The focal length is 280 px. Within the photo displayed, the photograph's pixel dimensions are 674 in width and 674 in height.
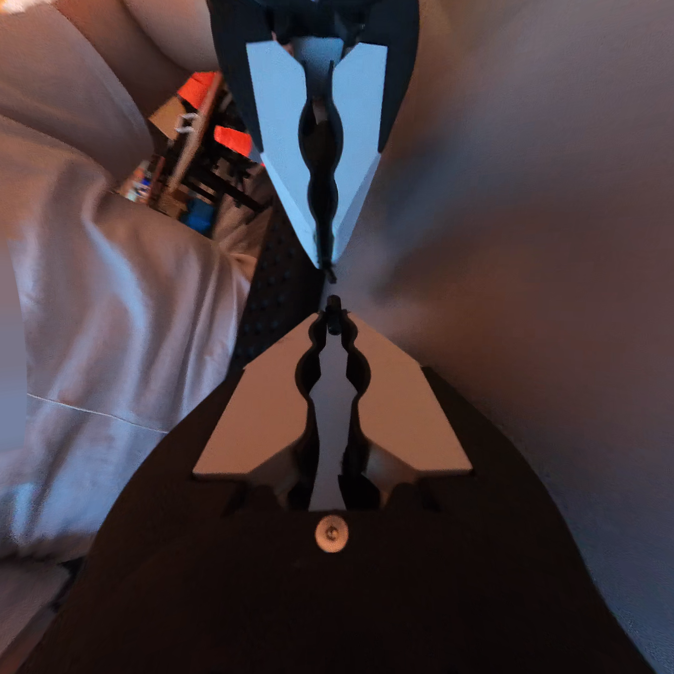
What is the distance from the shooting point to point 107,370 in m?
0.24

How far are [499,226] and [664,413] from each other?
89 mm

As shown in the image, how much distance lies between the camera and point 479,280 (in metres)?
0.13

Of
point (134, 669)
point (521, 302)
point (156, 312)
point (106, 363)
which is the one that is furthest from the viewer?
point (156, 312)

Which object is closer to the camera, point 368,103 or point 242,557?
point 242,557

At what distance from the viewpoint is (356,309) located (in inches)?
7.22

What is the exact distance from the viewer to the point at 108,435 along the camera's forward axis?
0.760 feet

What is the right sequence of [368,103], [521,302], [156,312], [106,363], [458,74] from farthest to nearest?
1. [156,312]
2. [106,363]
3. [458,74]
4. [368,103]
5. [521,302]

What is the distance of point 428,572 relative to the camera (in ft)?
0.15

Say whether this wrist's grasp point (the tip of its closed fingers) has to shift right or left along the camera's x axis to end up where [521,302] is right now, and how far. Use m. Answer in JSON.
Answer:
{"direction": "right", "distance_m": 0.074}

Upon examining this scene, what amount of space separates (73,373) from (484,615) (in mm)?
295

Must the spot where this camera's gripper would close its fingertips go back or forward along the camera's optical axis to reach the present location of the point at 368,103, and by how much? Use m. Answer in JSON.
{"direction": "back", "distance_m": 0.019}

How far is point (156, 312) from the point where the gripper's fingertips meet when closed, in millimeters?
195

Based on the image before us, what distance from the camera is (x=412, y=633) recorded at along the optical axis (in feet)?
0.13

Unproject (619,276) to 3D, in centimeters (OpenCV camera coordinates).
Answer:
(9.2, -2.0, 9.2)

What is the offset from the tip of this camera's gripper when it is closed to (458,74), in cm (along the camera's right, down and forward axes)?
(7.8, -15.2, 2.5)

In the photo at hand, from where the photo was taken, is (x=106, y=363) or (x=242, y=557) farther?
(x=106, y=363)

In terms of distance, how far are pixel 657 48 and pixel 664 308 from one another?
0.10 meters

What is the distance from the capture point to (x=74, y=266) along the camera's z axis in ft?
0.78

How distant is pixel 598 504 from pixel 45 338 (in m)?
0.33

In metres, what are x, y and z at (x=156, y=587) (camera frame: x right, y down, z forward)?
(-0.028, 0.039, 0.044)

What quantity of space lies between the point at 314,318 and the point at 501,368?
7.8 centimetres

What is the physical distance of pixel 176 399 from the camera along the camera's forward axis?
0.846 ft

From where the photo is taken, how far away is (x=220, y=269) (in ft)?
1.05

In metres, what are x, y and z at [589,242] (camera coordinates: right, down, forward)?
(0.090, -0.034, 0.101)

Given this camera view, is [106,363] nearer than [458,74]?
No
